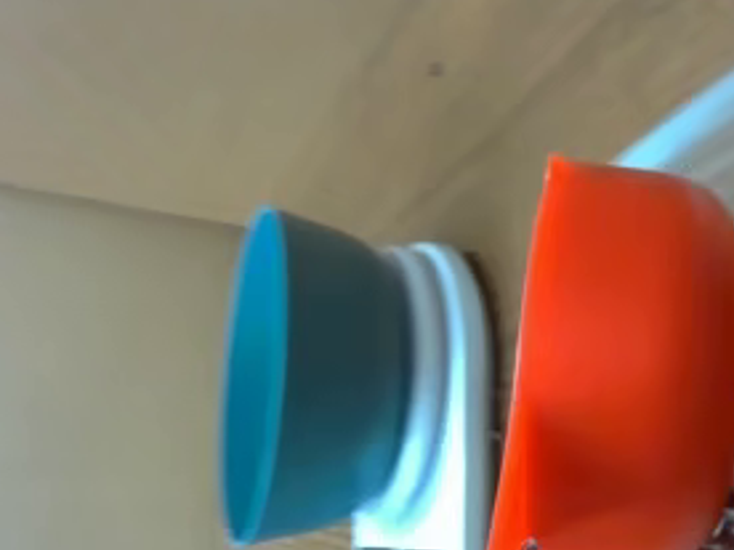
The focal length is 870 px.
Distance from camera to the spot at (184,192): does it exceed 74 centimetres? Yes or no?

yes

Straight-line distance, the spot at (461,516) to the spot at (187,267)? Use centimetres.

about 90.8 centimetres

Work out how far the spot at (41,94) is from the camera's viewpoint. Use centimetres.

about 88.2 centimetres

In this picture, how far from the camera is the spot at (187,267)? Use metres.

about 1.230 metres

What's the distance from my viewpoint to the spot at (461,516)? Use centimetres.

about 37.3 centimetres

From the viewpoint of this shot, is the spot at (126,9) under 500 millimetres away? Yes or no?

no

